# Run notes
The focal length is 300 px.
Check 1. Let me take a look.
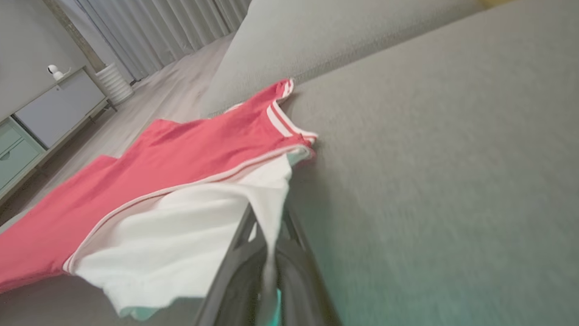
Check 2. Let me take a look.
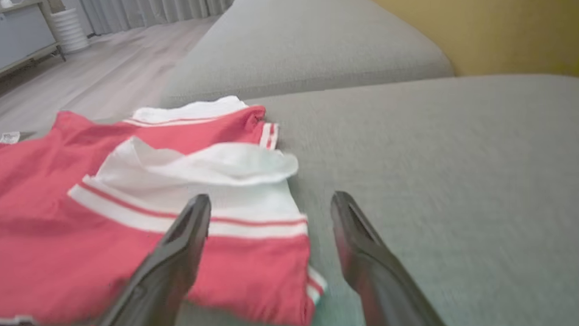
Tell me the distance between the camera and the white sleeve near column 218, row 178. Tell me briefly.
Around 0.194 m.
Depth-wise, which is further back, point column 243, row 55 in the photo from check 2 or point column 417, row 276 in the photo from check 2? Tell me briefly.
That's point column 243, row 55 in the photo from check 2.
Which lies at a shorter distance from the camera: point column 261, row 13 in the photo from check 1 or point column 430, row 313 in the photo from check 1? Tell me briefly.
Closer: point column 430, row 313 in the photo from check 1
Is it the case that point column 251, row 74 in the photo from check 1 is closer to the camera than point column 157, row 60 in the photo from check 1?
Yes
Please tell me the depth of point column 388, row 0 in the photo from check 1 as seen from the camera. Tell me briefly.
Roughly 0.565 m.
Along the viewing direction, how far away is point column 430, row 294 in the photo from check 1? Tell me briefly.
It's 0.131 m away.
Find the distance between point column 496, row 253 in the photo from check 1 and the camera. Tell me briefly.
Depth: 0.134 m.
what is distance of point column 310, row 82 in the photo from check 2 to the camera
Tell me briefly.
Maybe 0.521 m.
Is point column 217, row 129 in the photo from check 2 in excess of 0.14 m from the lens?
Yes
